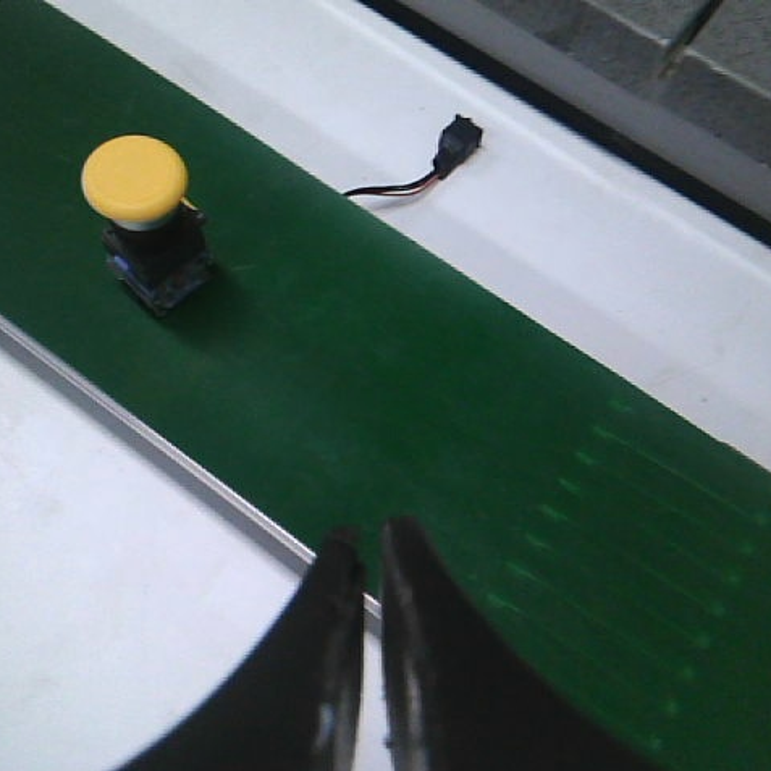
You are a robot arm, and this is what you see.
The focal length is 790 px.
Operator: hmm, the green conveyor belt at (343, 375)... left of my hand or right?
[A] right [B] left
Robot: B
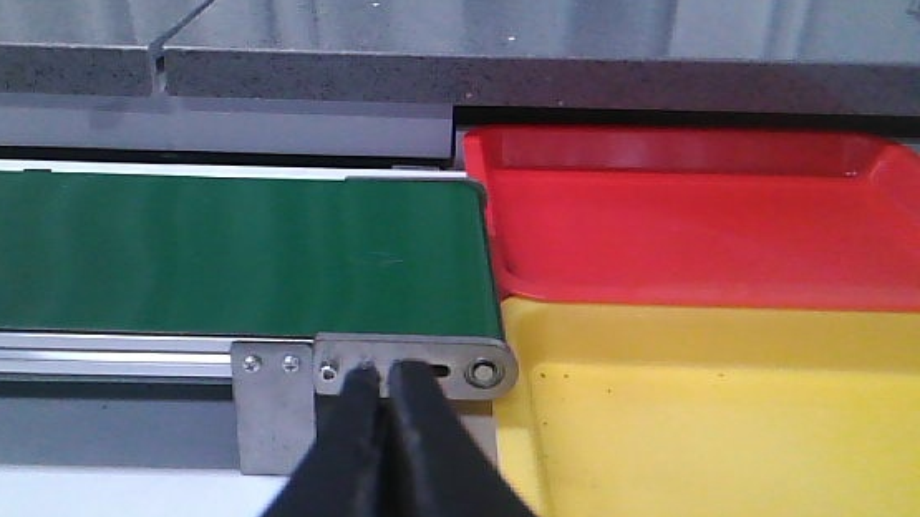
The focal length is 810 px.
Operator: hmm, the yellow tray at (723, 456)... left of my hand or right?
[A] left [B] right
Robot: B
